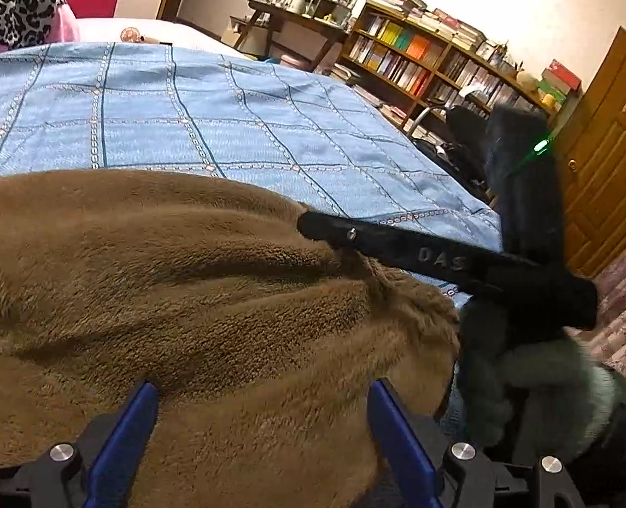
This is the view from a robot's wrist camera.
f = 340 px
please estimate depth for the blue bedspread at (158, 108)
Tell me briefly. 437 millimetres.
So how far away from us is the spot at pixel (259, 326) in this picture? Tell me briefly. 140 millimetres from the camera.
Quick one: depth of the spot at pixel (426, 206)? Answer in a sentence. The spot at pixel (426, 206) sits about 556 millimetres away.
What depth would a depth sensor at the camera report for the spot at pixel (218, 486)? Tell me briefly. About 92 millimetres from the camera.
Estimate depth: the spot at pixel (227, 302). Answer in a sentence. I'd estimate 141 millimetres.
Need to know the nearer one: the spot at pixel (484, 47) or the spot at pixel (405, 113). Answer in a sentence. I'd say the spot at pixel (484, 47).
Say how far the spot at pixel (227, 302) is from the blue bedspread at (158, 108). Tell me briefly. 427 millimetres or so.
